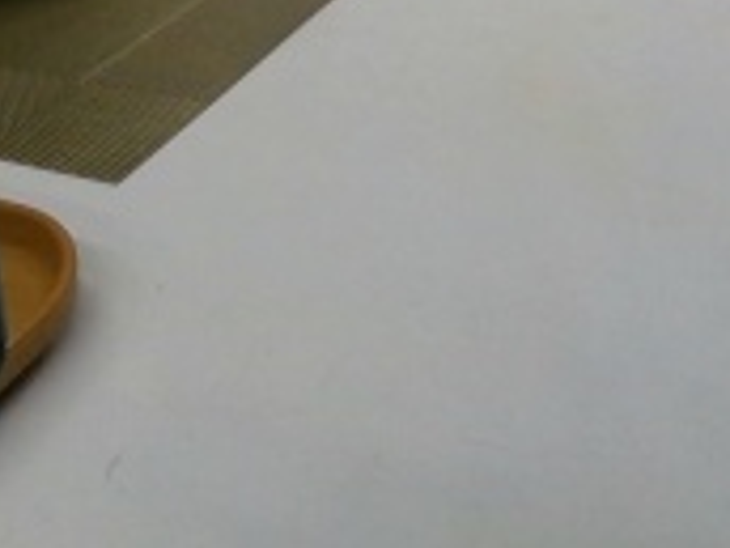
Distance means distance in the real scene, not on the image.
distance from the point at (125, 235) to the point at (507, 358) is roughly 10.8 cm
The scene depth at the point at (388, 422) is 19.0 cm.
Relative to the point at (371, 465), the point at (125, 235) is further back by 6.5 cm.
Seen from the camera, of the point at (507, 358) and the point at (681, 138) the further one is the point at (681, 138).
For the point at (490, 82) versus the point at (592, 350), the deeper object is the point at (490, 82).
